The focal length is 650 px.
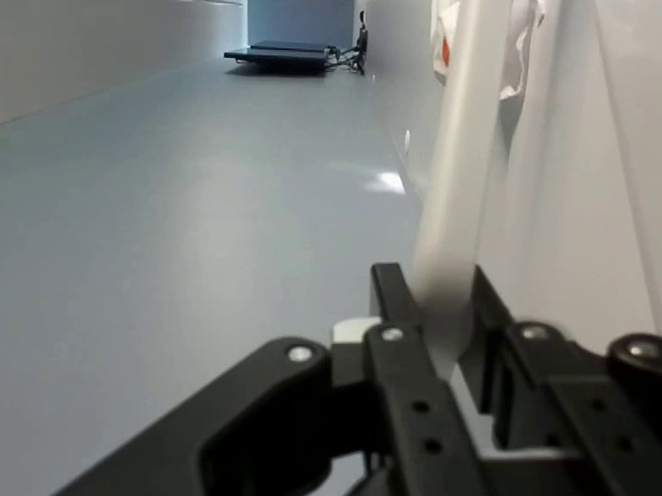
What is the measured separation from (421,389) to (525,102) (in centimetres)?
89.3

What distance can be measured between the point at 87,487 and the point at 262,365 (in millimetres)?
37

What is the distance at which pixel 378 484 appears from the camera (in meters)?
0.093

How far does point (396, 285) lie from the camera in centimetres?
15.4

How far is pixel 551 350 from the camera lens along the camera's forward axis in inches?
4.88

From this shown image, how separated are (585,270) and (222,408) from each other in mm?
656

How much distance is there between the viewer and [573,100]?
0.731 m

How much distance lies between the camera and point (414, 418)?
0.096 m

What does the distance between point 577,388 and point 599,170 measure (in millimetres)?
606

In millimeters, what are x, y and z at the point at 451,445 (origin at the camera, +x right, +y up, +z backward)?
(16, -27, -90)

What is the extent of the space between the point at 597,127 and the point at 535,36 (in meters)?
0.271

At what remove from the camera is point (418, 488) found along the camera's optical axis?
80 millimetres

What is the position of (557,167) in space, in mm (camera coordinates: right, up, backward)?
(271, 97, -787)

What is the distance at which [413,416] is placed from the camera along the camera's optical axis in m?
0.097

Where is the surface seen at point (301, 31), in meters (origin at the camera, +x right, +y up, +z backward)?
(-0.264, 1.908, -5.681)

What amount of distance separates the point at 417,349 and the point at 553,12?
0.785 meters

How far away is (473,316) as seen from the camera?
5.87 inches

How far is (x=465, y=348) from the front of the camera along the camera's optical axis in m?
0.152
